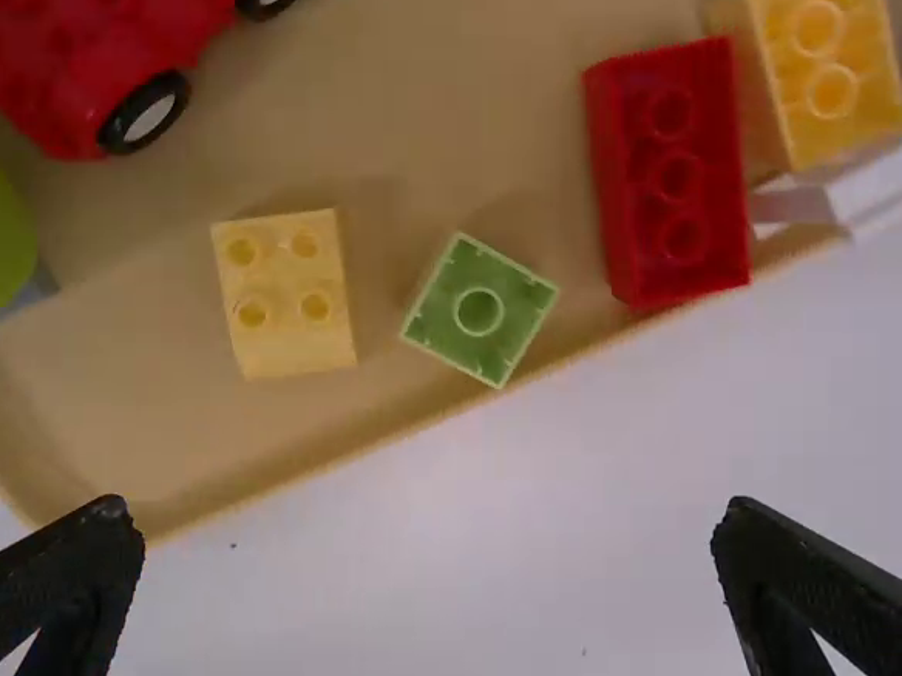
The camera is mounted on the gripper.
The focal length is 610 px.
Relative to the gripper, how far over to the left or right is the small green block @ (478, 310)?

For the small green block @ (478, 310): 1.5 cm right.

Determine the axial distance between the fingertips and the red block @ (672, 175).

8.9 cm from the fingertips.

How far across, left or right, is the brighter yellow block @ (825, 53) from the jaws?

Best guess: 10.2 cm right.

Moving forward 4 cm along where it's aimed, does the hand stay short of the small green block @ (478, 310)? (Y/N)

Y

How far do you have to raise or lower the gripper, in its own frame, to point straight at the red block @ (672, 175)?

The gripper's vertical error to the red block @ (672, 175), expressed in its own frame, is 3.5 cm up.

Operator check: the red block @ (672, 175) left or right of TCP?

From what I can see, right.

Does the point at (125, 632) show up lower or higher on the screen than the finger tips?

The point at (125, 632) is lower in the picture.

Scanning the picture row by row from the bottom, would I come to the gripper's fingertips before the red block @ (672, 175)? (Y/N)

Y.

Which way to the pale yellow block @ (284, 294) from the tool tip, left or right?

Left!

